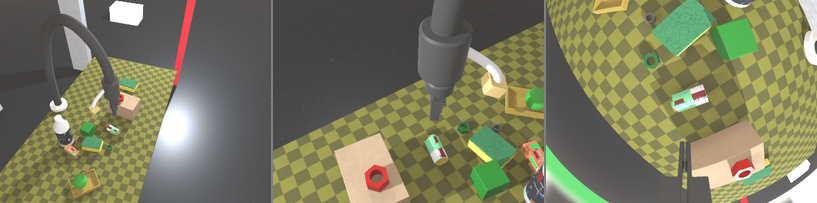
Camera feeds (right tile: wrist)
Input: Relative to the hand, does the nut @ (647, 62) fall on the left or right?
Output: left
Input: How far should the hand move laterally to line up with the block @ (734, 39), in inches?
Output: right: 2.6 in
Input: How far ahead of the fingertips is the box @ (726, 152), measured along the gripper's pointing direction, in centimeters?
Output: around 5.9 cm
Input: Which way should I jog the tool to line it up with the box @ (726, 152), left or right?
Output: right
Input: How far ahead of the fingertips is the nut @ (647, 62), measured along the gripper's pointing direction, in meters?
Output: around 0.119 m
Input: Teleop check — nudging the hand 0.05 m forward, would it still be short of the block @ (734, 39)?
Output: yes
